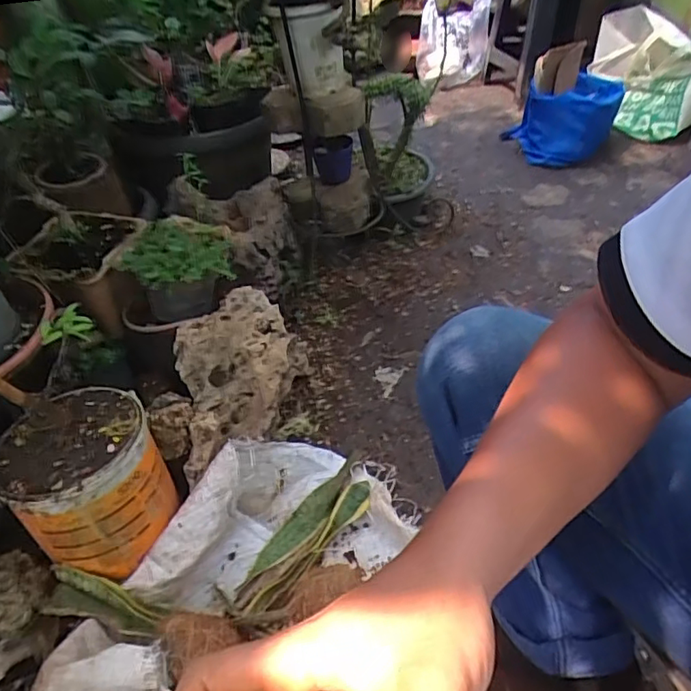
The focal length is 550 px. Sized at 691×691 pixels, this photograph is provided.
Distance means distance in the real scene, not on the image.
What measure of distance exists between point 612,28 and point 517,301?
118.8 cm

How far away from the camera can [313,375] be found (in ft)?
3.369

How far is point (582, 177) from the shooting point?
5.200ft

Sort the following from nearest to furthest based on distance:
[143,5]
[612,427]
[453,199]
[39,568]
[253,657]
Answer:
[253,657], [612,427], [39,568], [143,5], [453,199]

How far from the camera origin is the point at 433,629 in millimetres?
205

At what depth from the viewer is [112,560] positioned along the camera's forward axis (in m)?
0.685

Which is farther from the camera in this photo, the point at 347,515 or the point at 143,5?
the point at 143,5

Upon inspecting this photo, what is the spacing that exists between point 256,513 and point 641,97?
174.1cm

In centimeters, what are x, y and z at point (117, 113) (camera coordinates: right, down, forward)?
(-42.1, -42.7, 100.6)

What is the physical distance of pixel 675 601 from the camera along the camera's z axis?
0.421m

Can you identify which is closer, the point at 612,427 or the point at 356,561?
the point at 612,427

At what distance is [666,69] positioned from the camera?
1.574 meters

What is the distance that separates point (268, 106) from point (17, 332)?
1.959ft

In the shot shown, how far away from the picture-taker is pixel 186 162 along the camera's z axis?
80.8 cm

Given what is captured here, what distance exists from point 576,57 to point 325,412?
4.591ft

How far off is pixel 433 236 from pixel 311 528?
2.762 ft

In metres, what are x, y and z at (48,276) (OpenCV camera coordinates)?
(-0.427, -0.099, 0.786)

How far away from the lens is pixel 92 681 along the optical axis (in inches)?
22.11

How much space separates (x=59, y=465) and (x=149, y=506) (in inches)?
4.77

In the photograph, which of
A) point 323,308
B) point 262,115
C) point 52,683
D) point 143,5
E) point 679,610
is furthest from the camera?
point 323,308

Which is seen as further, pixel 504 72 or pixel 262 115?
pixel 504 72

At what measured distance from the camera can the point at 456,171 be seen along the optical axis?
5.377ft

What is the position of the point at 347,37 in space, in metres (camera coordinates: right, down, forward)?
(0.003, -0.610, 1.080)
